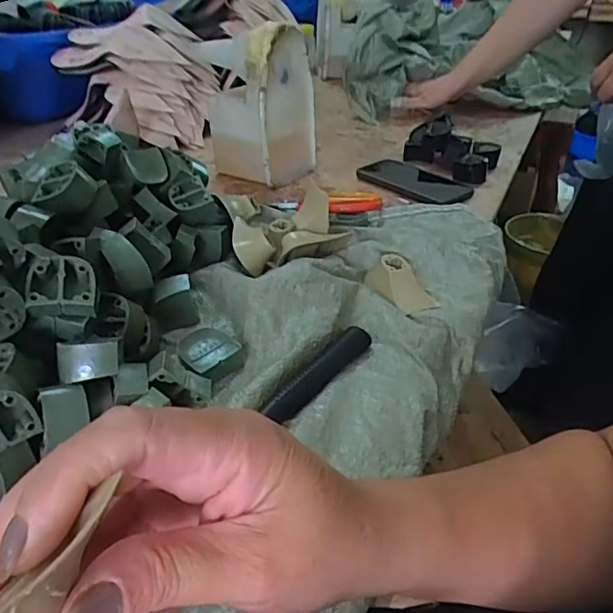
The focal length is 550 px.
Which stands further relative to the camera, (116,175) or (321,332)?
(116,175)

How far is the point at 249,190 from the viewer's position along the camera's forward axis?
812 mm

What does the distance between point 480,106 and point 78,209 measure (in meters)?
0.880

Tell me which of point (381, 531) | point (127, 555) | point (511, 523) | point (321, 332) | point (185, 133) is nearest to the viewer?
point (127, 555)

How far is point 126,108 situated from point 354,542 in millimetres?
801

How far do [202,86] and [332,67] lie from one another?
0.469 m

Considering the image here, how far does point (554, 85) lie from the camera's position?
4.202ft

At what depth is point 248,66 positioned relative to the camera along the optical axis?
0.740 meters

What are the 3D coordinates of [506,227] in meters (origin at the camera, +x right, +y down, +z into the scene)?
(0.608, -0.239, 1.675)

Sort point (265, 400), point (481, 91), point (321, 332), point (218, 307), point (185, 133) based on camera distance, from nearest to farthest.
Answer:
1. point (265, 400)
2. point (321, 332)
3. point (218, 307)
4. point (185, 133)
5. point (481, 91)

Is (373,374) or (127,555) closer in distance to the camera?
(127,555)

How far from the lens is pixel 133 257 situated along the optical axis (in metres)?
0.444

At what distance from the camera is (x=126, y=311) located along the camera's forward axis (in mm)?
426

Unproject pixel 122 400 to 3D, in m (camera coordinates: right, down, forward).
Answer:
(-0.123, 0.063, 0.370)

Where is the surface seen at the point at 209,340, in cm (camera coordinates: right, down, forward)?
(-8.0, 2.8, 45.2)

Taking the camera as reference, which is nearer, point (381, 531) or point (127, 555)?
point (127, 555)

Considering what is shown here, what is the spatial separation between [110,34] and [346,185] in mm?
474

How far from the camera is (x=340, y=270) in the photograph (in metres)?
0.543

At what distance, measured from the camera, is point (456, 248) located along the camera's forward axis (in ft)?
1.941

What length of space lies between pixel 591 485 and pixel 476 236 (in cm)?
39.3

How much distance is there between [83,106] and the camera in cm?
97.7

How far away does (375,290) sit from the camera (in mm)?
547

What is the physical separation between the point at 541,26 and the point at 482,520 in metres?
1.114
